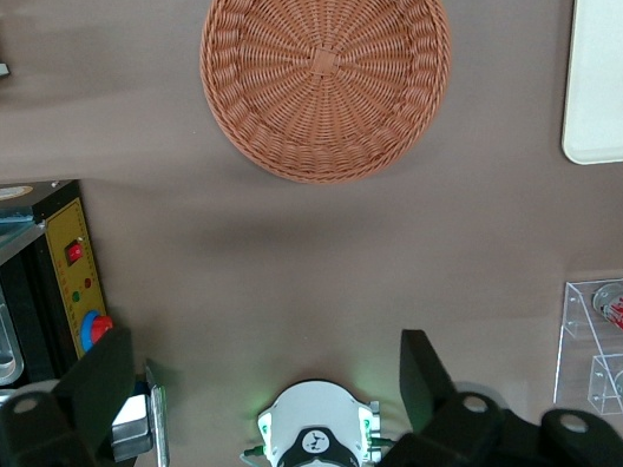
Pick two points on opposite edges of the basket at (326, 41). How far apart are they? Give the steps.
Real span: about 28.9 cm
Opposite edges: (201, 53), (450, 53)
Span in pixels = 450 - 201 = 249 px
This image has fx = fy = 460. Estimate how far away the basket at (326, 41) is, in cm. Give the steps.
Distance from the camera = focal length * real span / span in pixels = 460 * 28.9 / 249 = 53.4 cm
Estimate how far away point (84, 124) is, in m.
0.611
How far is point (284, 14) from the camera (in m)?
0.559
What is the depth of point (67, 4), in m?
0.566
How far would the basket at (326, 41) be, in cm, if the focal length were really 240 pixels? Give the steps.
Distance from the camera = focal length * real span / span in pixels = 240 * 28.9 / 249 = 27.9 cm
